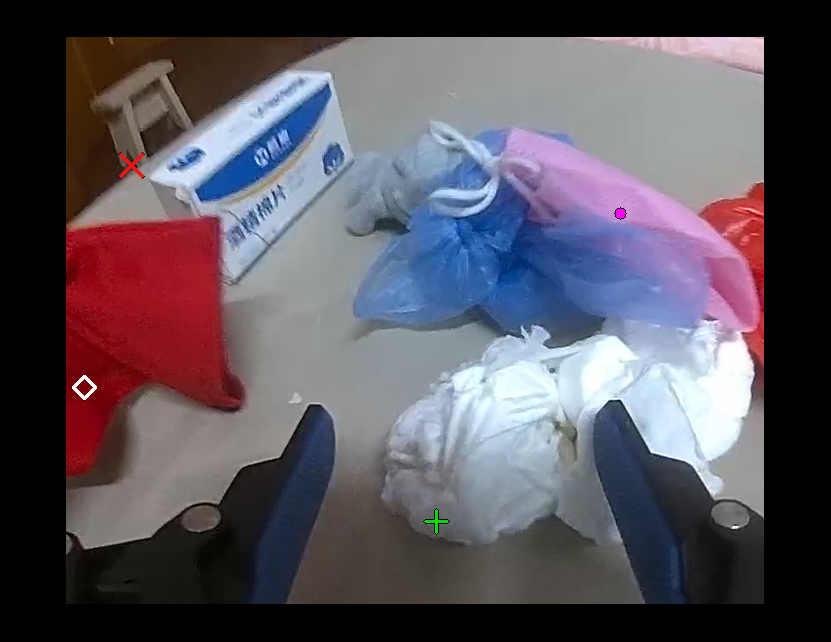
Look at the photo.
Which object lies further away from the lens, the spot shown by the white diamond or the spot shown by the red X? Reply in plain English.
Of the spot shown by the white diamond and the spot shown by the red X, the one farther from the camera is the spot shown by the red X.
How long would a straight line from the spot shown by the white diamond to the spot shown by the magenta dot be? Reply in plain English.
The Euclidean distance from the spot shown by the white diamond to the spot shown by the magenta dot measures 7.1 inches.
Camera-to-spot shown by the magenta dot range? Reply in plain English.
Seen from the camera, the spot shown by the magenta dot lies at a depth of 5.1 inches.
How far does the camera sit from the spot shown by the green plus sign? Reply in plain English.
The camera depth at the spot shown by the green plus sign is 5.1 inches.
